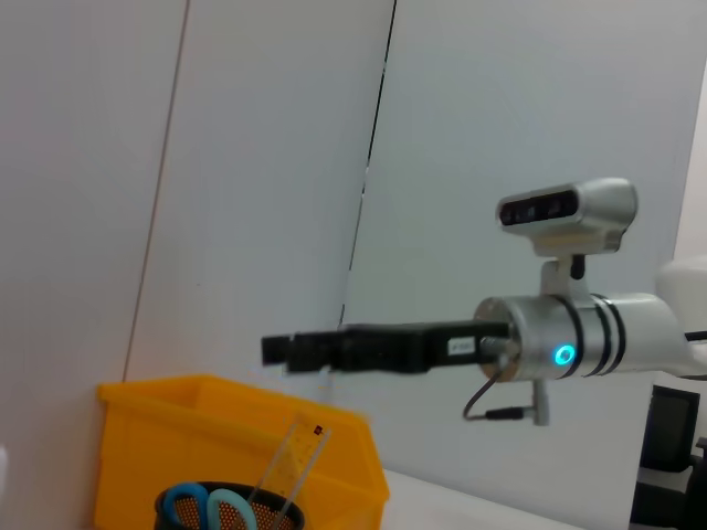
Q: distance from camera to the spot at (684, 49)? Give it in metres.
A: It's roughly 0.794 meters from the lens.
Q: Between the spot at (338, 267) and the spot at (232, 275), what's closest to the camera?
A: The spot at (232, 275) is closest.
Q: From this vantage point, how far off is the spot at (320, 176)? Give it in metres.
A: Maybe 0.839 meters.
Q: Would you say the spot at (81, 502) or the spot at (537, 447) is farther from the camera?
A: My answer is the spot at (537, 447).
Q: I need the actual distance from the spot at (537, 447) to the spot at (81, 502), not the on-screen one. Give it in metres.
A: Around 0.528 meters.
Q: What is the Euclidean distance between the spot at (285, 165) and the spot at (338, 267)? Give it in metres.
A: Roughly 0.207 meters.
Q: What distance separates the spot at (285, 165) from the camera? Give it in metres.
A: Depth: 0.761 meters.
